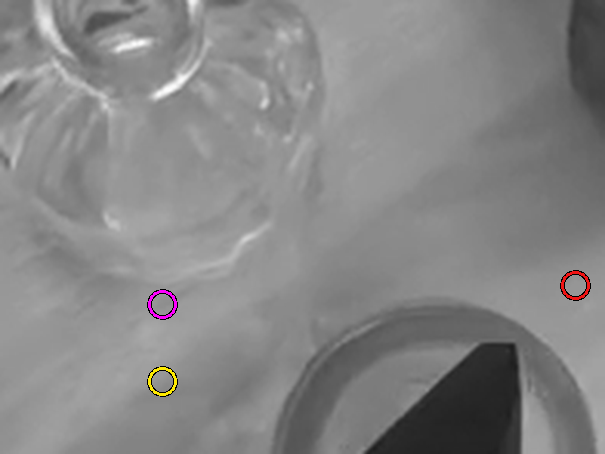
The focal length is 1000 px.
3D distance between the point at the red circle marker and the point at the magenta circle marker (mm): 98
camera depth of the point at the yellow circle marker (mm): 234
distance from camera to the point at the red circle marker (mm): 242
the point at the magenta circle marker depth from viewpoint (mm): 237
